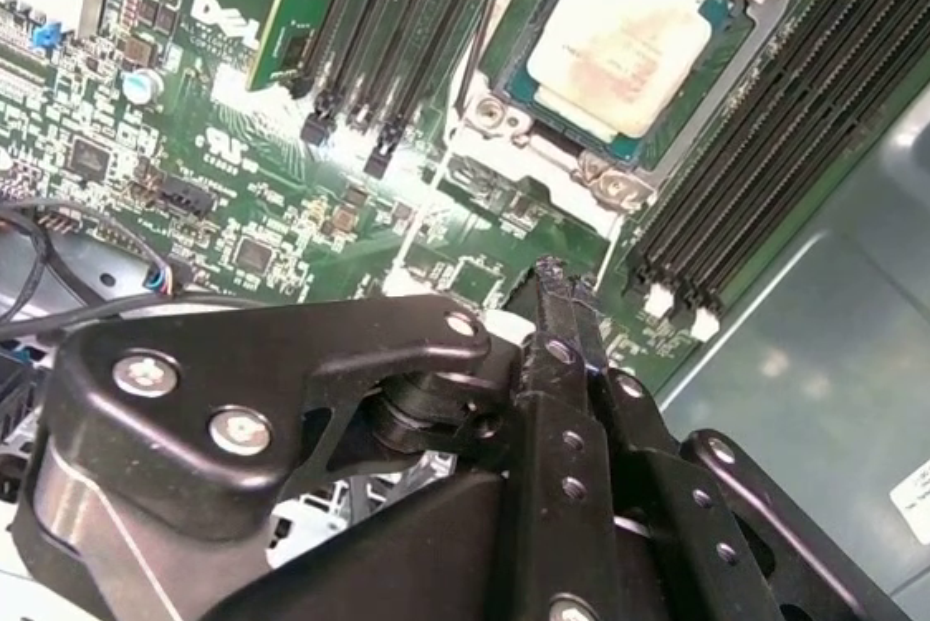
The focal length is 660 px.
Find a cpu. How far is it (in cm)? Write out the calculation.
Pixel: (636, 48)
Endpoints: (556, 3), (682, 81)
Apparent size = sqrt((682 - 556)^2 + (81 - 3)^2) = 148 px
True size: about 4.3 cm
Distance from the camera = focal length * true size / apparent size = 660 * 4.3 / 148 = 19.2 cm
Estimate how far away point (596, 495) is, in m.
0.083
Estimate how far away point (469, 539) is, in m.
0.075
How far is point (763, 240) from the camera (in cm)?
22.7
